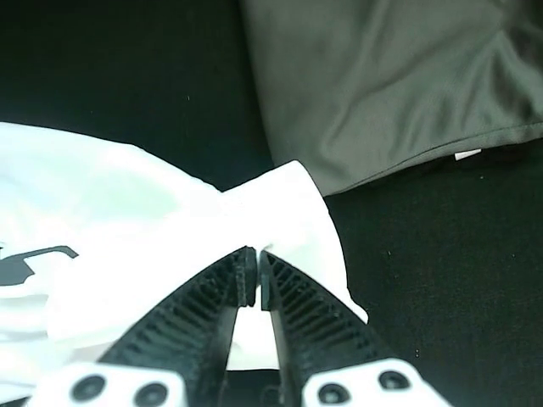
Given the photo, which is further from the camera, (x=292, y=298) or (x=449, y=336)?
(x=449, y=336)

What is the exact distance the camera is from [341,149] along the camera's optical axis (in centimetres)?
18.9

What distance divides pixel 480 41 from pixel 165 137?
178mm

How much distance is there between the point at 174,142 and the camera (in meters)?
0.222

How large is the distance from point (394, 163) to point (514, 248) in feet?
0.329

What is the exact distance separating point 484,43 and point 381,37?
5.7 cm

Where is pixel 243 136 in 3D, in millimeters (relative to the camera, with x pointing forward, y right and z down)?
(221, -22, -39)

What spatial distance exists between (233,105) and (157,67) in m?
0.048

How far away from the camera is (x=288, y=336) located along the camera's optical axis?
0.093m

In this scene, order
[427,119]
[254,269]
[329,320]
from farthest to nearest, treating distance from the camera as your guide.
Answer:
[427,119]
[254,269]
[329,320]

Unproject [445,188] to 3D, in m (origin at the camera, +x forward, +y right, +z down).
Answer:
(0.224, 0.096, -0.009)

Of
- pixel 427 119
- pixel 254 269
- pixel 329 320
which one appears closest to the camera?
pixel 329 320

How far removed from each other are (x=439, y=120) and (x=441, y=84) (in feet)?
0.062

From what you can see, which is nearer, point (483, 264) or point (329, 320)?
point (329, 320)

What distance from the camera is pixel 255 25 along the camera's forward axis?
0.197 m

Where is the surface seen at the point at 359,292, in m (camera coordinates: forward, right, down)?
(0.231, 0.047, 0.054)

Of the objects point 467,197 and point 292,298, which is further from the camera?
point 467,197

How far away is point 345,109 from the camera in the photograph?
18.9 centimetres

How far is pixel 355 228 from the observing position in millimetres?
227

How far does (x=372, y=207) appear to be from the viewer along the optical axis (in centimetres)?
22.6

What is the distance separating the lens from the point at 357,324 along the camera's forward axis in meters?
0.095

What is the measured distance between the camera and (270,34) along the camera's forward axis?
0.639 feet

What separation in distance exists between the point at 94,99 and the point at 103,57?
24 millimetres
